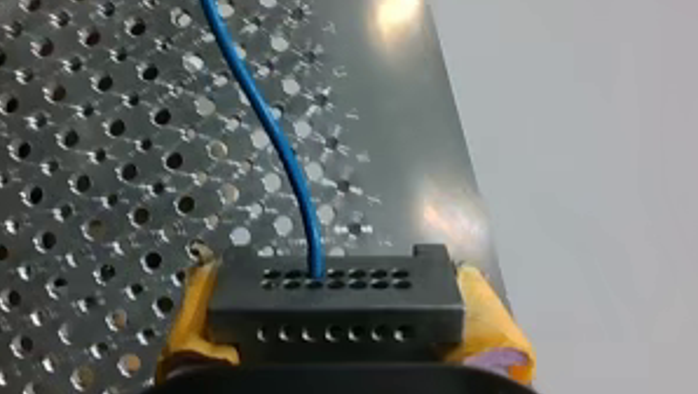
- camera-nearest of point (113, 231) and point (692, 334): Point (113, 231)
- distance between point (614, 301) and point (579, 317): 0.02 m
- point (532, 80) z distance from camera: 0.34 m
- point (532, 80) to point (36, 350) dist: 0.26 m
